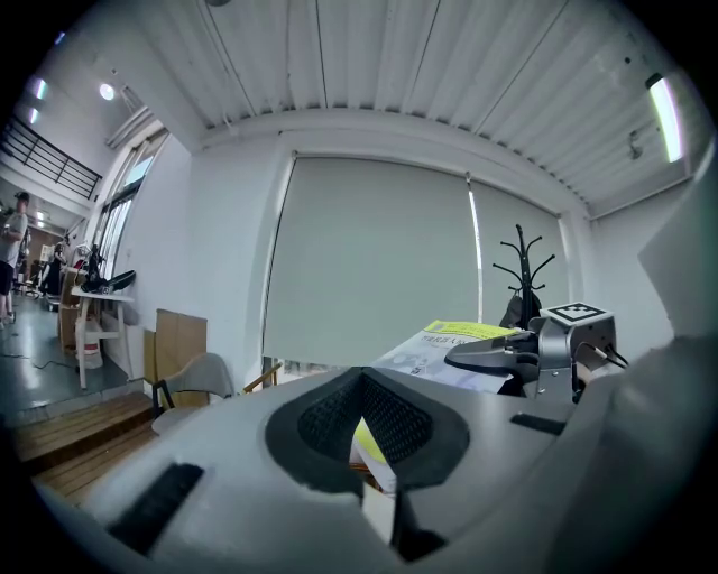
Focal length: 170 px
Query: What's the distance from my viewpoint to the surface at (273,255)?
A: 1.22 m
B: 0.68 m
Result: A
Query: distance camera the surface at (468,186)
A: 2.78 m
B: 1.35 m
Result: B
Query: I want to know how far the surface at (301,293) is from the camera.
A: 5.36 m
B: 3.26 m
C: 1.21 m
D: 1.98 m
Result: C
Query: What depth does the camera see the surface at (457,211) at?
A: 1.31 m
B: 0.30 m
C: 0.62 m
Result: A
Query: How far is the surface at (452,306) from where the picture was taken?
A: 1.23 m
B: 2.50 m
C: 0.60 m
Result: A
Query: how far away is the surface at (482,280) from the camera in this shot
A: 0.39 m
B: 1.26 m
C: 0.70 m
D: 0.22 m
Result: B
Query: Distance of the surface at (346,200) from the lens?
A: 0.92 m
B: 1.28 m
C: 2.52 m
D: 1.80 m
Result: B
